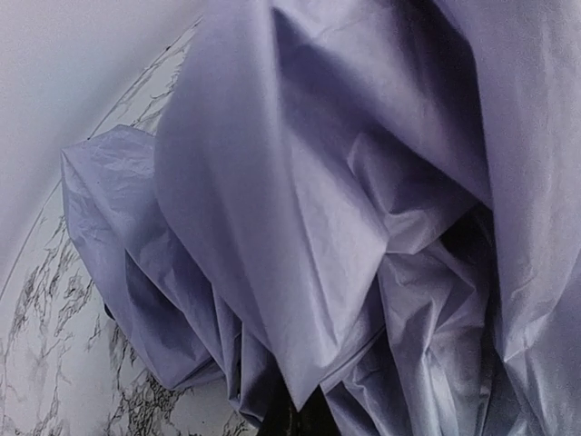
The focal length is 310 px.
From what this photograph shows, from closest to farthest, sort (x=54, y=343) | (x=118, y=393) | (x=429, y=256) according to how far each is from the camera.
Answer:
(x=429, y=256), (x=118, y=393), (x=54, y=343)

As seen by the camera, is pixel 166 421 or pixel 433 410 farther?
pixel 166 421

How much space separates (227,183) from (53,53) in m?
0.436

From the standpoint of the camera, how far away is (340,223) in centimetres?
6.9

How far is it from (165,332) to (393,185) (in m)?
0.143

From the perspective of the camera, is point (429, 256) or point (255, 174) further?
point (429, 256)

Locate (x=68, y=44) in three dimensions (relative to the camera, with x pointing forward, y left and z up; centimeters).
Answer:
(29.1, 31.4, 24.7)

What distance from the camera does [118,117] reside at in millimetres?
352

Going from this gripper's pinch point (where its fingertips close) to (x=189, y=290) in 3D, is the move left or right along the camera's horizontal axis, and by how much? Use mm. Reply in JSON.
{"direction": "left", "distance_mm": 48}

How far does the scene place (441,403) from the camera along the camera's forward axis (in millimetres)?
93

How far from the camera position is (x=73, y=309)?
236 mm

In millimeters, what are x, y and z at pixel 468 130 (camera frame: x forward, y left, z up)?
(66, -43, 23)

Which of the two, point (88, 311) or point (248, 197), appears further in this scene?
point (88, 311)

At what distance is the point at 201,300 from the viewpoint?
125 millimetres

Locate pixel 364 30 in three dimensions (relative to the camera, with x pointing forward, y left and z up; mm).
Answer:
(58, -15, 43)

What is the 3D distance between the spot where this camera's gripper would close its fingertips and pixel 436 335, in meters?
0.049

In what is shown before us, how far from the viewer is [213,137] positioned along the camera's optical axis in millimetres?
65

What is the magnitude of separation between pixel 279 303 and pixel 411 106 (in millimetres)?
55

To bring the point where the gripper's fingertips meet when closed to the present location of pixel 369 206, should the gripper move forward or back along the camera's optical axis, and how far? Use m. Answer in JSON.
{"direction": "back", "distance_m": 0.019}

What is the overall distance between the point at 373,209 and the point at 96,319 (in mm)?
265

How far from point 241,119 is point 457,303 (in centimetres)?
8.8

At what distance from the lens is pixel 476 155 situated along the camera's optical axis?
0.067 meters

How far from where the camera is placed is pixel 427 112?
64 millimetres

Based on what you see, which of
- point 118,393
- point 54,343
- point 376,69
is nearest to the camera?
point 376,69

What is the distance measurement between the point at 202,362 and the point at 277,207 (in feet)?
0.420

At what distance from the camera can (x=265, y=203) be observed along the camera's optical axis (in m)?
0.065

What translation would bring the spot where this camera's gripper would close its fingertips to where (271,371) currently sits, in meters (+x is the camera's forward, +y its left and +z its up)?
(-0.009, 0.008, 0.009)
